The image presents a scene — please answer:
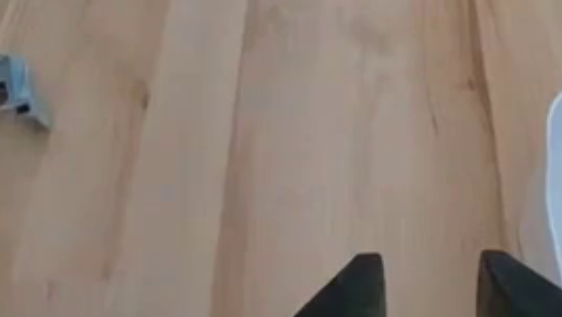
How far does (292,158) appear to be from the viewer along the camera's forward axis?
1.152 feet

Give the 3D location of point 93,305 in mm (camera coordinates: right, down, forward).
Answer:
(-82, 65, 315)

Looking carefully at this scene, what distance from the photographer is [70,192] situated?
34.8 centimetres

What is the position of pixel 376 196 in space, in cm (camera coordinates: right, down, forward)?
(4.8, 1.9, 33.6)

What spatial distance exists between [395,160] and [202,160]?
3.87 inches

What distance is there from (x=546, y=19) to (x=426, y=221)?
161 millimetres

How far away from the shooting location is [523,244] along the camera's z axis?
309 millimetres

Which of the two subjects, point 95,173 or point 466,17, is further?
point 466,17

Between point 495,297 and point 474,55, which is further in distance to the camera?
point 474,55

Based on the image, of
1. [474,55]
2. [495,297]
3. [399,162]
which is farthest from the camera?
[474,55]

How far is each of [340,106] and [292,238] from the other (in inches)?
3.25

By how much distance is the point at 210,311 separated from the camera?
30.9 cm

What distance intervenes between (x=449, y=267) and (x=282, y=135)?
0.363 ft

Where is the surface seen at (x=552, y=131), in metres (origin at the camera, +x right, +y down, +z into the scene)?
(0.112, -0.011, 0.270)

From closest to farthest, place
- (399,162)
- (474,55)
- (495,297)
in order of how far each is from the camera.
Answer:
(495,297), (399,162), (474,55)

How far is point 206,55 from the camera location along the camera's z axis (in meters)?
0.392

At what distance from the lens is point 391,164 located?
13.62 inches

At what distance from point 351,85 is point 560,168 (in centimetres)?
12.5

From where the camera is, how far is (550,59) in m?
0.378

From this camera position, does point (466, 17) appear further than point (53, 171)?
Yes

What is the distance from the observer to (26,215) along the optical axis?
34.2 cm

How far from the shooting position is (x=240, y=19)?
0.407m

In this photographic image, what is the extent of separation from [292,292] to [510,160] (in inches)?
5.22
